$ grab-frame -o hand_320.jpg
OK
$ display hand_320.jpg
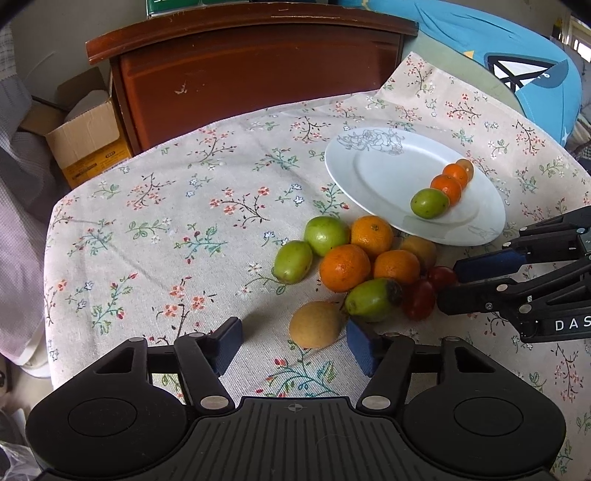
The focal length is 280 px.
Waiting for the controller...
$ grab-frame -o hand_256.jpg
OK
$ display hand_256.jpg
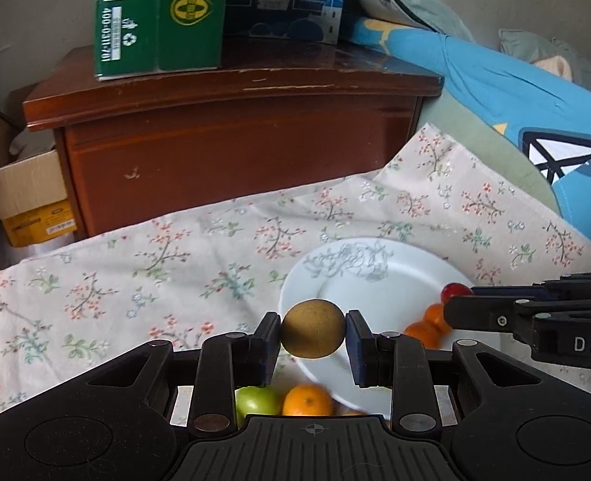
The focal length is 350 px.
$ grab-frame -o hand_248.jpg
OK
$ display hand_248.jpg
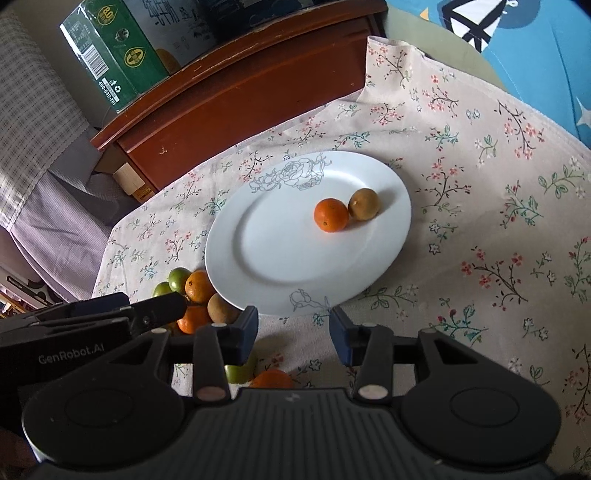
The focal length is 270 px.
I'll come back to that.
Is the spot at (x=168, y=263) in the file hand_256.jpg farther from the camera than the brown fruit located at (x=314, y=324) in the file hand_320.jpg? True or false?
True

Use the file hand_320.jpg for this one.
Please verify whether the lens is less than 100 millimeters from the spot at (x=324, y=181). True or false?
False

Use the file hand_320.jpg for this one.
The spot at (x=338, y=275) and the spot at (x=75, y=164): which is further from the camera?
The spot at (x=75, y=164)

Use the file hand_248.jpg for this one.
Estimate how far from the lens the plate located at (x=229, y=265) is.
261 millimeters

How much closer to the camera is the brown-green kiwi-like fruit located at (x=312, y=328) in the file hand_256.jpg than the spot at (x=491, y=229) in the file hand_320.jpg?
72 millimeters

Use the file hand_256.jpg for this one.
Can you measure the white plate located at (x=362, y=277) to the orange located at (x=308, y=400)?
155 millimeters

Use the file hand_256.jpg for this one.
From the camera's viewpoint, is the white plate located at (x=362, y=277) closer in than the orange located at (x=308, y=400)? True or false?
False

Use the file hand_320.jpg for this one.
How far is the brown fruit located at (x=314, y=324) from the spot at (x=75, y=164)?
464 millimeters

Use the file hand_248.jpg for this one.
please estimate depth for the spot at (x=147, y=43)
254 millimeters

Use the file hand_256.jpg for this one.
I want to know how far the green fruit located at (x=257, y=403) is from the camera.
215 millimeters

